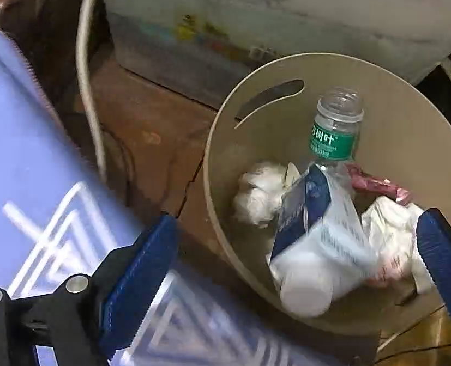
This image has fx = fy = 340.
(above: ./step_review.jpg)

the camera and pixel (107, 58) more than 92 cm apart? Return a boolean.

false

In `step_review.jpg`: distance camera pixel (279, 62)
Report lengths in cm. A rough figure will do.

24

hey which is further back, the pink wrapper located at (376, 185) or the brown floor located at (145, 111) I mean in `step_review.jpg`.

brown floor

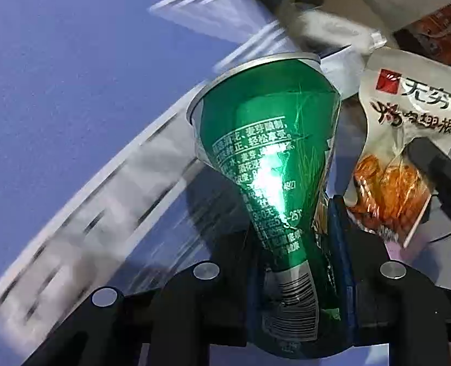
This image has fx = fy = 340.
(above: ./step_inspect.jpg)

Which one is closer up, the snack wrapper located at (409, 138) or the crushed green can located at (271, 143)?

crushed green can

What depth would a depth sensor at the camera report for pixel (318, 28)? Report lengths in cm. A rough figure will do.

29

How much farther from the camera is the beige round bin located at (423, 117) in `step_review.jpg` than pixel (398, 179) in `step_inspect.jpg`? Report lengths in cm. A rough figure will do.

5

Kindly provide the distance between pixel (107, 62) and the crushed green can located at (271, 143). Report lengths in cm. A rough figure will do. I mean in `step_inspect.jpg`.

12

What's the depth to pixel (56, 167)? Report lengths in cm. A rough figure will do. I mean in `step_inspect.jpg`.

14

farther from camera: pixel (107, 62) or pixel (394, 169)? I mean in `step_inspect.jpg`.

pixel (394, 169)

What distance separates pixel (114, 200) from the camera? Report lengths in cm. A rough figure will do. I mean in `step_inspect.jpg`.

15

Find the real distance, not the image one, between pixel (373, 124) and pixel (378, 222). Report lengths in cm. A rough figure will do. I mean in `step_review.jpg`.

9

